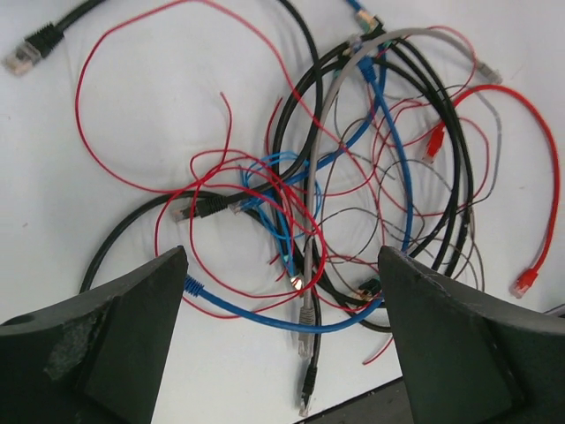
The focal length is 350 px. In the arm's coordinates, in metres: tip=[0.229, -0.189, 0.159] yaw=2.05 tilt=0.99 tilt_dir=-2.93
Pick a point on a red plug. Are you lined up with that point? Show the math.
Red plug: at (526, 280)
Spot straight below the gripper: (218, 245)
Offset right in the picture ≈ 0.371 m
Offset up in the picture ≈ -0.050 m
Picture right, in the arm's axes = (cos(yaw), sin(yaw)) = (cos(2.05), sin(2.05)) = (-0.461, 0.887)
Picture up, in the arm's axes = (-sin(yaw), cos(yaw)) = (-0.887, -0.461)
Move = offset right × picture right + offset up × picture up = 0.371 × (-0.461, 0.887) + (-0.050) × (-0.887, -0.461) = (-0.127, 0.352) m
Goal = tip + move = (0.229, -0.189) + (-0.127, 0.352) = (0.102, 0.163) m
Length of the move = √((-0.127)² + 0.352²) = 0.374 m
Lined up (within 0.02 m)? 0.374 ≥ 0.02, so no
